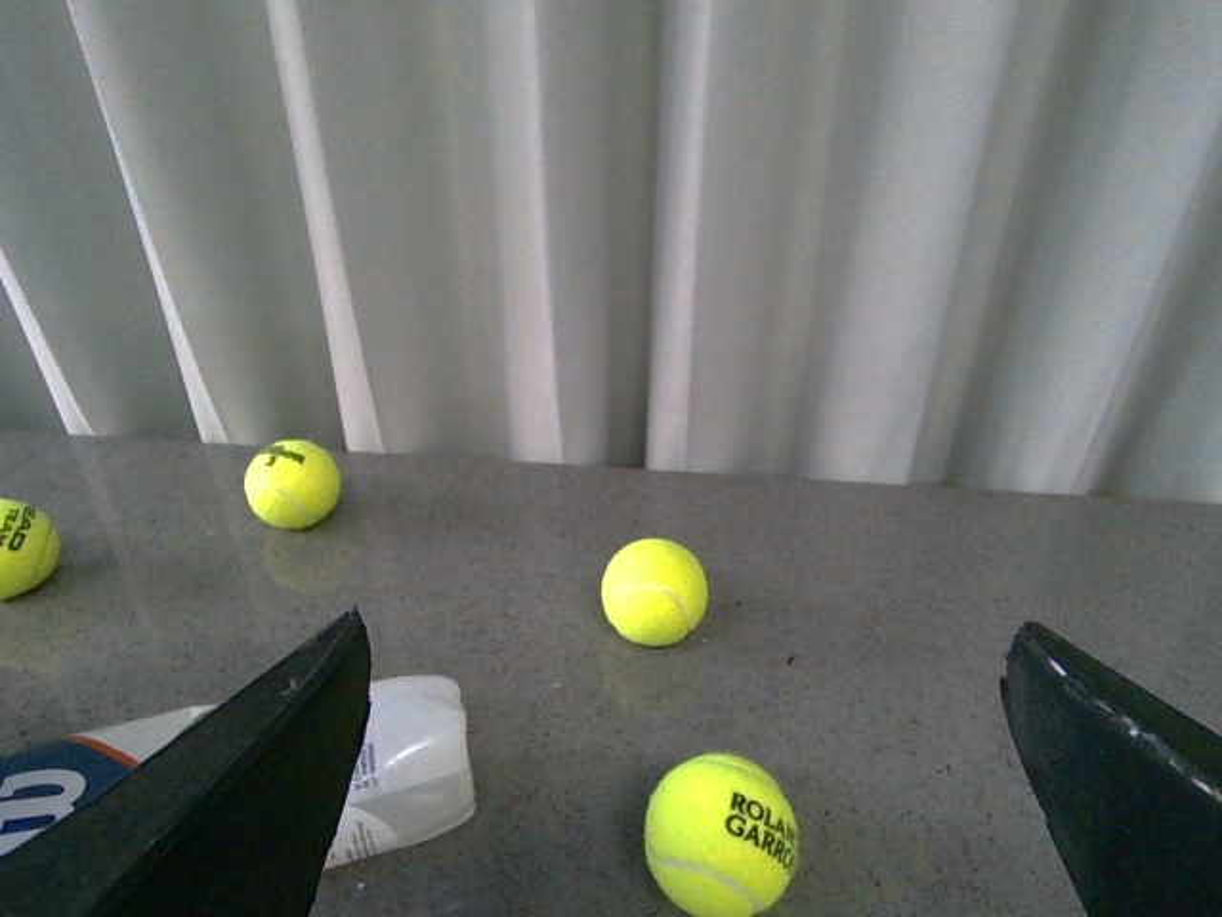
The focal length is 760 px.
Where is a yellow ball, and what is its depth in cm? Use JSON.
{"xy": [718, 820], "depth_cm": 30.5}
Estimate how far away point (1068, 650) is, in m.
0.09
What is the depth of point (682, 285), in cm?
58.3
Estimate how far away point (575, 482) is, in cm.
67.1
